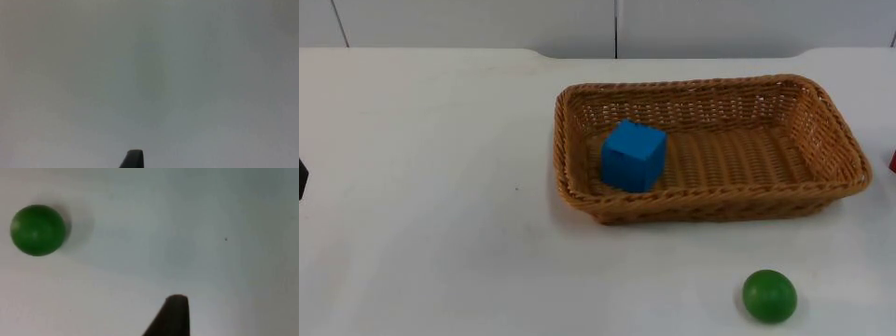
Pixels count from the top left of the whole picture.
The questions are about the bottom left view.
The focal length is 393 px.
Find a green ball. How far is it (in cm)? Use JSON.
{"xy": [38, 230], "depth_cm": 32.0}
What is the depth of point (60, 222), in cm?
33.6
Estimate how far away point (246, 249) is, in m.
0.351
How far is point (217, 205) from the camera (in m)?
0.358
